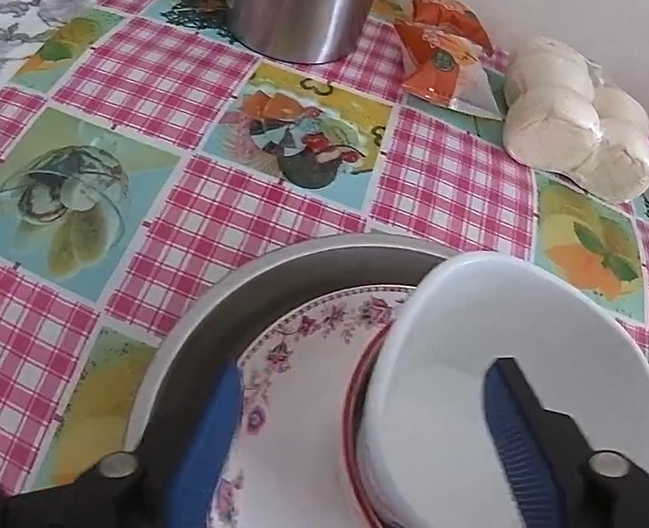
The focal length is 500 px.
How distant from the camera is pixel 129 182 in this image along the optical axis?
297 millimetres

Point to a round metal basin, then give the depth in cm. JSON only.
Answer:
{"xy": [188, 372], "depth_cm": 19.5}

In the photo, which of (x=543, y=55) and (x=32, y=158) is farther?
(x=543, y=55)

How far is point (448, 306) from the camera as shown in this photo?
0.174 meters

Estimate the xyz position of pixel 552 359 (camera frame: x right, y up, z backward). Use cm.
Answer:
(9.0, -3.9, -18.3)

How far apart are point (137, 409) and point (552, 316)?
0.163 metres

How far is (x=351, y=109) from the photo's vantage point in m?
0.379

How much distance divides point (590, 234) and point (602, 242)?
0.013 metres

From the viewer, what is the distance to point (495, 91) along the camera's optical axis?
41.6 centimetres

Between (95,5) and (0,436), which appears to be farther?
(95,5)

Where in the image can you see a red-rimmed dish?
[361,494]

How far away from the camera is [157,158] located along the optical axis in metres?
0.311

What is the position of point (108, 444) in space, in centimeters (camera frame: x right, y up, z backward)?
(-10.8, -8.9, -22.1)

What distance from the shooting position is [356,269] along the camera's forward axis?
0.241 meters

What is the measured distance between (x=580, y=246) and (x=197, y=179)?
29.2 centimetres

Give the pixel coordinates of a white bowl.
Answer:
[444, 406]

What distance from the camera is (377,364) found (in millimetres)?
138

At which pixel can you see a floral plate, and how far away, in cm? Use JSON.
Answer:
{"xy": [295, 413], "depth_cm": 21.9}

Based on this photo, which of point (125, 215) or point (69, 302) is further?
point (125, 215)

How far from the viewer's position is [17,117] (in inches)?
11.77

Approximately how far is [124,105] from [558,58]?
14.11 inches
